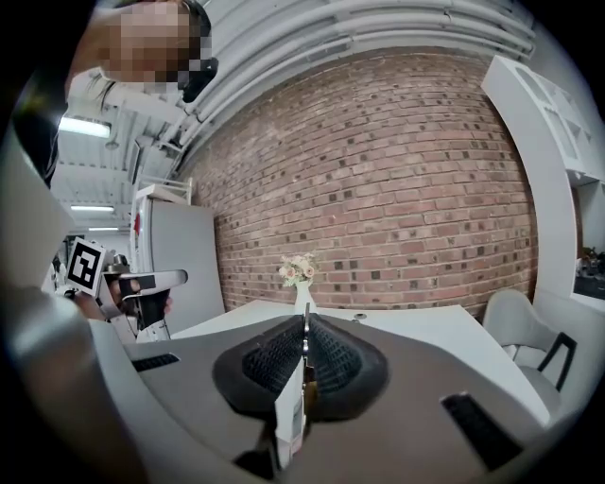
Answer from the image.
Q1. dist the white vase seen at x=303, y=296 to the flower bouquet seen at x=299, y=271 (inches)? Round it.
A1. 5

